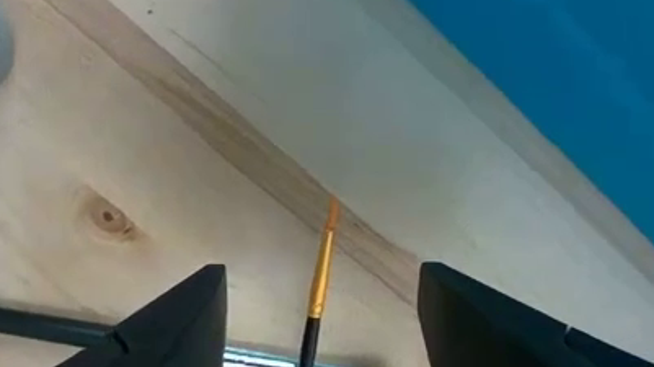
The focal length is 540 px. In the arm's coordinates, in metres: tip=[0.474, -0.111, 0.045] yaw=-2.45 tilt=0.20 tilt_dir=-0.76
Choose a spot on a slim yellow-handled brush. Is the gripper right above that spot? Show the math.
Slim yellow-handled brush: at (322, 278)
Spot straight below the gripper: (323, 237)
Error right in the picture ≈ 0.000 m
Error up in the picture ≈ -0.011 m
Picture right, in the arm's axes = (cos(yaw), sin(yaw)) = (cos(-2.45), sin(-2.45)) = (-0.770, -0.638)
Picture up, in the arm's axes = (-sin(yaw), cos(yaw)) = (0.638, -0.770)
Move = error right · picture right + error up · picture up = 0.000 · (-0.770, -0.638) + (-0.011) · (0.638, -0.770) = (-0.007, 0.008) m
New position = tip + move = (0.474, -0.111) + (-0.007, 0.008) = (0.467, -0.103) m
Length of the move = √((-0.007)² + 0.008²) = 0.011 m
Lined up (within 0.02 m)? 0.011 < 0.02, so yes
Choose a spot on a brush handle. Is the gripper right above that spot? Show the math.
Brush handle: at (307, 361)
Spot straight below the gripper: (323, 237)
Error right in the picture ≈ -0.004 m
Error up in the picture ≈ -0.038 m
Picture right, in the arm's axes = (cos(yaw), sin(yaw)) = (cos(-2.45), sin(-2.45)) = (-0.770, -0.638)
Picture up, in the arm's axes = (-sin(yaw), cos(yaw)) = (0.638, -0.770)
Move = error right · picture right + error up · picture up = -0.004 · (-0.770, -0.638) + (-0.038) · (0.638, -0.770) = (-0.021, 0.032) m
New position = tip + move = (0.474, -0.111) + (-0.021, 0.032) = (0.453, -0.079) m
Length of the move = √((-0.021)² + 0.032²) = 0.038 m
Lined up (within 0.02 m)? 0.038 ≥ 0.02, so no
